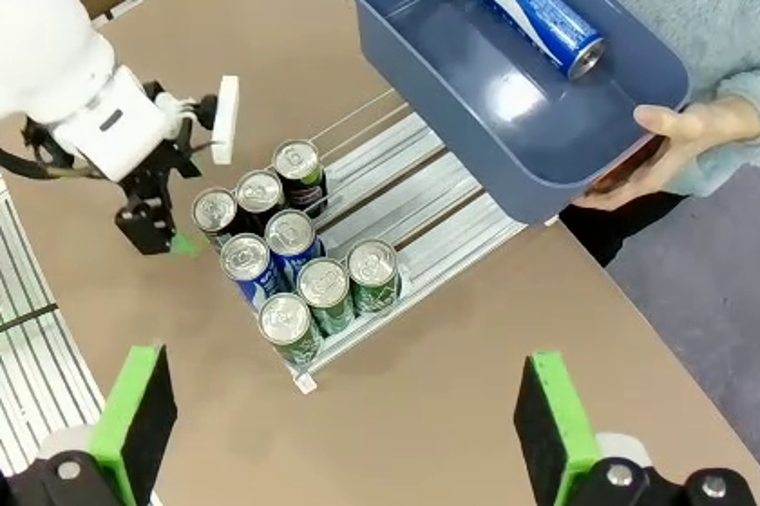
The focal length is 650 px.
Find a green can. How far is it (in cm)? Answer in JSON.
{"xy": [373, 262], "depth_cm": 64.5}
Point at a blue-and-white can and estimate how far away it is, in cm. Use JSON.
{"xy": [538, 13], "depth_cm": 59.9}
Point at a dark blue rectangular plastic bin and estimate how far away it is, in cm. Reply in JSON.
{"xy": [538, 132], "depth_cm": 59.5}
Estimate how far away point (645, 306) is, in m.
1.602
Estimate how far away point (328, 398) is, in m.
0.723
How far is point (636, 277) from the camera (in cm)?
164.0
